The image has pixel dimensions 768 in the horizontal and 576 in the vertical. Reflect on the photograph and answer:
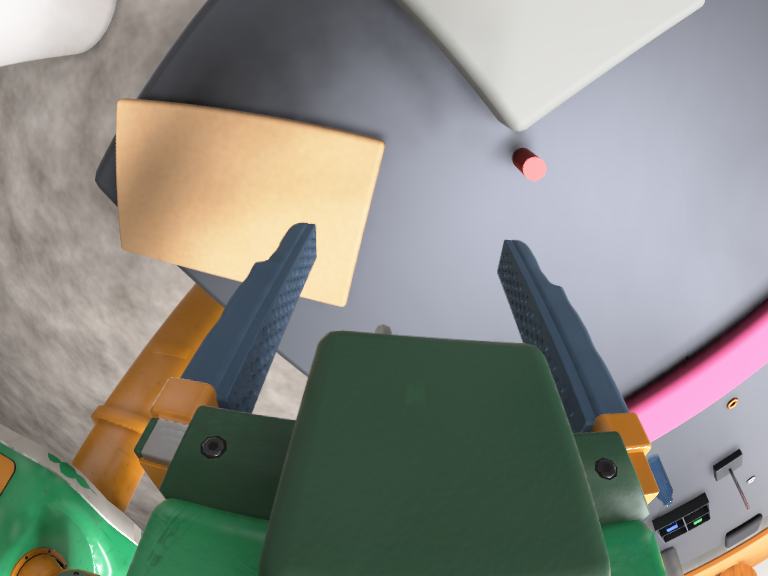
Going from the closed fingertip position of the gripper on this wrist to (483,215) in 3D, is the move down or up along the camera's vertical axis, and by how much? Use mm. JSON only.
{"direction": "up", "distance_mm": 37}

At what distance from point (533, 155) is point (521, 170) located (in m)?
0.013

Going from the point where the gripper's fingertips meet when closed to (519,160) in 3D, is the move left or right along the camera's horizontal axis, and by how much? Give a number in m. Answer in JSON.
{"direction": "right", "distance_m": 0.079}

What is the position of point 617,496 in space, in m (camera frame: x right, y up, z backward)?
(0.039, -0.035, -0.050)

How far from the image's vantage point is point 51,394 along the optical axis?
6.441ft

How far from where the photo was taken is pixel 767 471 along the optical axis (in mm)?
525

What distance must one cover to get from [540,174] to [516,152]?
0.029 meters

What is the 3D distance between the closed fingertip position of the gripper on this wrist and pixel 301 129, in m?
0.135

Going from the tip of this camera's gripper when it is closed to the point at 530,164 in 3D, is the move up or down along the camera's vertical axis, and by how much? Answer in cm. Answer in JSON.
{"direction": "up", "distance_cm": 6.2}

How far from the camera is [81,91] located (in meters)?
0.966

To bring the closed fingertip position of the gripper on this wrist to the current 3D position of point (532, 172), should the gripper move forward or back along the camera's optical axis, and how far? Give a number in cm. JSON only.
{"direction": "forward", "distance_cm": 6.4}

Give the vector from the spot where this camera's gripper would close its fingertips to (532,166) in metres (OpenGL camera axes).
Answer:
(0.084, 0.061, -0.062)

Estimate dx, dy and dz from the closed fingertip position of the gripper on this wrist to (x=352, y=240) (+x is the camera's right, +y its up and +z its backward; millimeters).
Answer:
(-34, 18, -118)

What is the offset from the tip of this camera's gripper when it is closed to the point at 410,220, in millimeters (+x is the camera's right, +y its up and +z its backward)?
(9, 33, -120)

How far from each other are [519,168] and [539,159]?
0.017 metres

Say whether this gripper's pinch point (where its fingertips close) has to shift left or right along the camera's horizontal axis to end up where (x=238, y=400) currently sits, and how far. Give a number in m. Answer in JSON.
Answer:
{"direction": "left", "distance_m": 0.046}

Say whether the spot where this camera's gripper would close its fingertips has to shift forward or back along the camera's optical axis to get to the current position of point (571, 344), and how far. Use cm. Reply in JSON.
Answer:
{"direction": "back", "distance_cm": 6.7}

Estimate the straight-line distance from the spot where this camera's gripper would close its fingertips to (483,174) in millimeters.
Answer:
131

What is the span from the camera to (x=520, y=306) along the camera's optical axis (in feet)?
0.439

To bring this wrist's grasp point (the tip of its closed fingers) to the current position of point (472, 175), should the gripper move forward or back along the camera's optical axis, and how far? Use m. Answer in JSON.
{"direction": "forward", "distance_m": 0.098}
